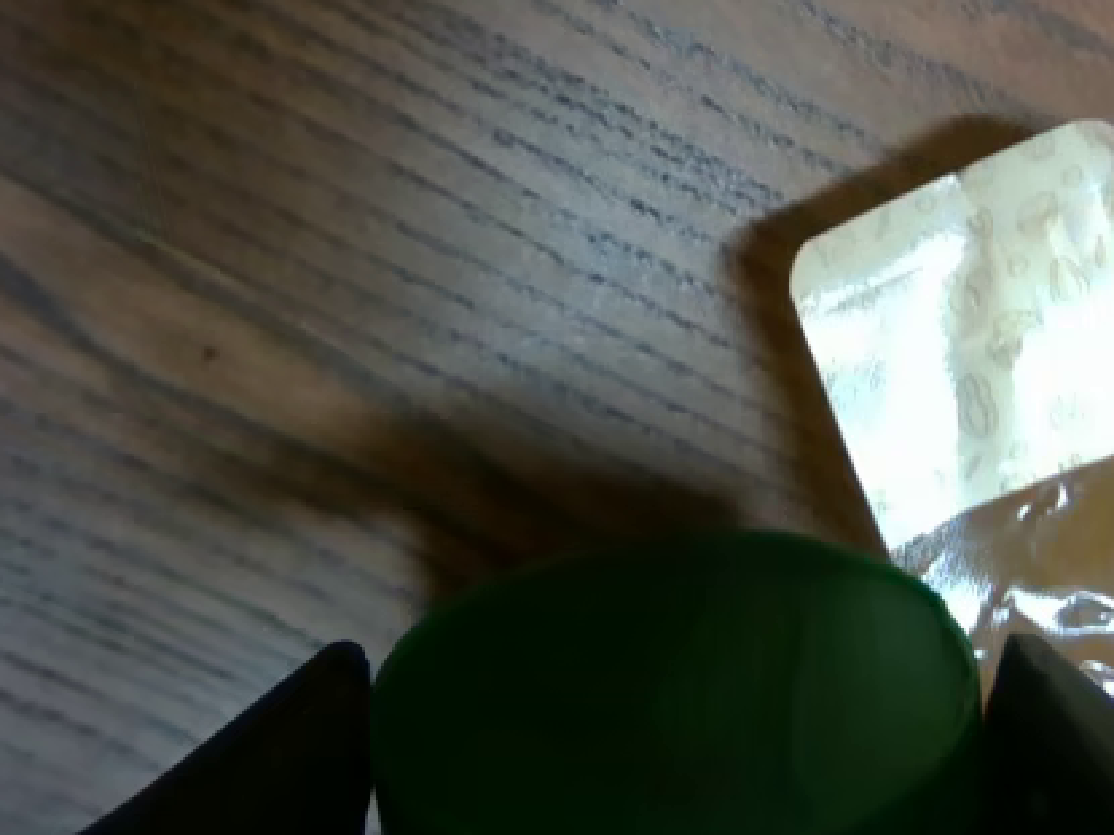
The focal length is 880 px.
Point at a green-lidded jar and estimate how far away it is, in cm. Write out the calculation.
Position in the image: (693, 699)
Endpoints: (374, 698), (978, 698)
Size in pixels = 978 - 374 = 604 px
Real size ≈ 5.7 cm
Depth = focal length · real size / size in pixels = 880 · 5.7 / 604 = 8.3 cm
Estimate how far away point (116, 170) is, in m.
0.099
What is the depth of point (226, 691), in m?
0.116
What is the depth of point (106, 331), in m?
0.102
